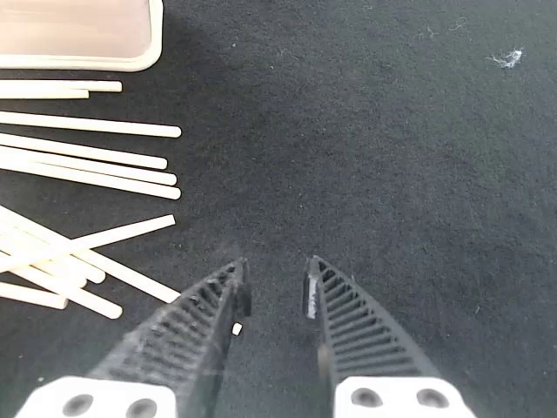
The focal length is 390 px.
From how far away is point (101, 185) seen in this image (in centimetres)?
20.8

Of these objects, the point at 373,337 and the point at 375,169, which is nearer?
the point at 373,337

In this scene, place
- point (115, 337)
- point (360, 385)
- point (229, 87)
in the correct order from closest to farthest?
1. point (360, 385)
2. point (115, 337)
3. point (229, 87)

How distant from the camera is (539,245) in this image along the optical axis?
0.223 m

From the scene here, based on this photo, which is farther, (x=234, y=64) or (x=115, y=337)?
(x=234, y=64)

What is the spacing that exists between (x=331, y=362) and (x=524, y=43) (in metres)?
0.290

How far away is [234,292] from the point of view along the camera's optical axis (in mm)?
126

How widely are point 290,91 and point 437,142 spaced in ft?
0.311

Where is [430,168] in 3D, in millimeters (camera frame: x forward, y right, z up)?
(234, 93, 21)

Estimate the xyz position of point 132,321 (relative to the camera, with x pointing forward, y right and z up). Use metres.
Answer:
(0.187, -0.066, -0.056)

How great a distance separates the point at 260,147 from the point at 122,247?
0.091 m

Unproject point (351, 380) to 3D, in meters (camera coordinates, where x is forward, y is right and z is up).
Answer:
(0.081, 0.016, -0.036)

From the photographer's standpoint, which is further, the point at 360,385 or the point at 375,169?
the point at 375,169

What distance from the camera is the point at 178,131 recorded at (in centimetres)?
22.6

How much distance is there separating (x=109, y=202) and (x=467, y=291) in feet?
0.629

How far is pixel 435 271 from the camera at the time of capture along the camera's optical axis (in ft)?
0.692

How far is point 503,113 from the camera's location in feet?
0.836

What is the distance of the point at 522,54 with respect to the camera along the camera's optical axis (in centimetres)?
27.4

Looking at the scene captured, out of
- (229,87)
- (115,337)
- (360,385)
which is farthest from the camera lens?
(229,87)

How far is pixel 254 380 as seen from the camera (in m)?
0.181

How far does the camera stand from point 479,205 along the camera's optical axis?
22.8cm

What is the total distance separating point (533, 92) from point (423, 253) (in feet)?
0.476

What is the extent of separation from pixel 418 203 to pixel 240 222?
0.102m
